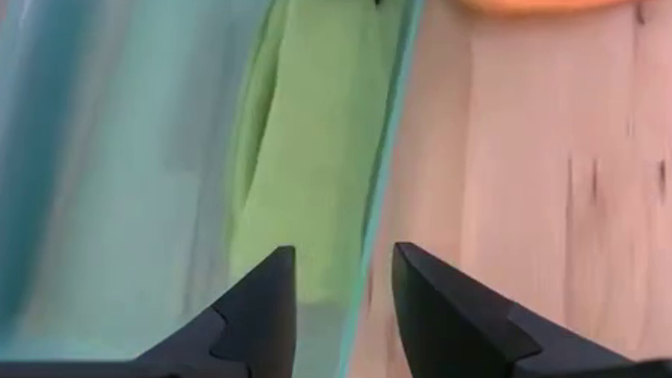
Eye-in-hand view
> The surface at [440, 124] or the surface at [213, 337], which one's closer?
surface at [213, 337]
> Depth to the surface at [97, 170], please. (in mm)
254
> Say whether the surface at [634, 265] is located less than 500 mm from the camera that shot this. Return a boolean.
True
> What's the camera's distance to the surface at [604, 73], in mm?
230
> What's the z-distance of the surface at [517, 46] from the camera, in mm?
238
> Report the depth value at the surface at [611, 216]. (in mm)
218
